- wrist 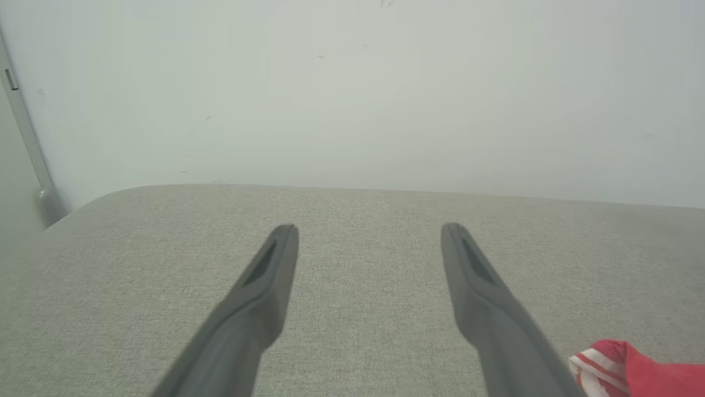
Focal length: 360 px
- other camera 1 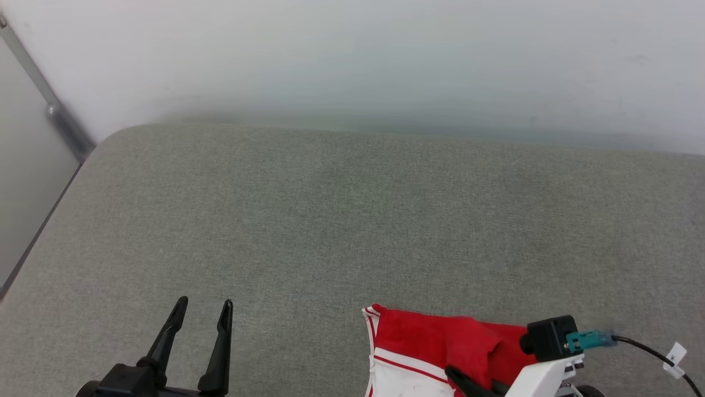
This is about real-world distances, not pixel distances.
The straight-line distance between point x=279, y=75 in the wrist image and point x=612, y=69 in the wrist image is sixty-one centimetres.
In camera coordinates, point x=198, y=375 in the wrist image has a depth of six centimetres.
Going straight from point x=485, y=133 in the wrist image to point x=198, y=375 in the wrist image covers seventy-one centimetres.
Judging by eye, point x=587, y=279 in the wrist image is thirty-three centimetres from the camera.
